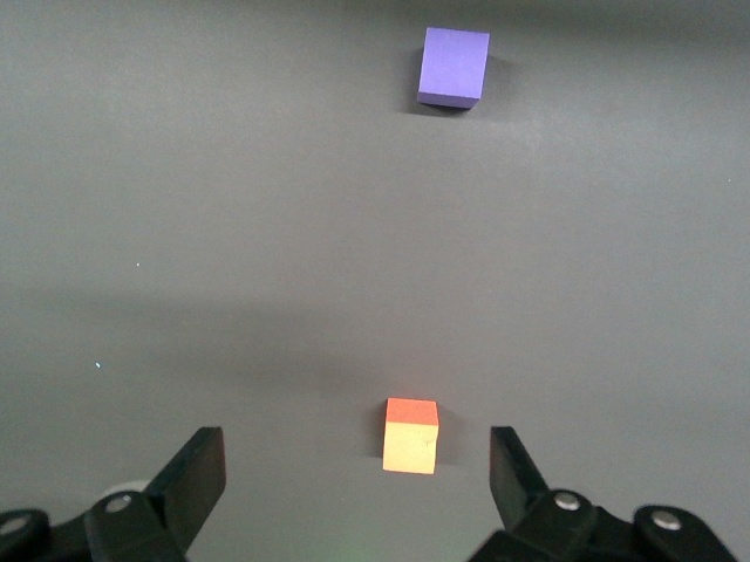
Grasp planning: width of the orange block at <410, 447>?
About 57 mm

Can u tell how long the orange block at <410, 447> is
About 84 mm

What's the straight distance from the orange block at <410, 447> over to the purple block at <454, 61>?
About 412 mm

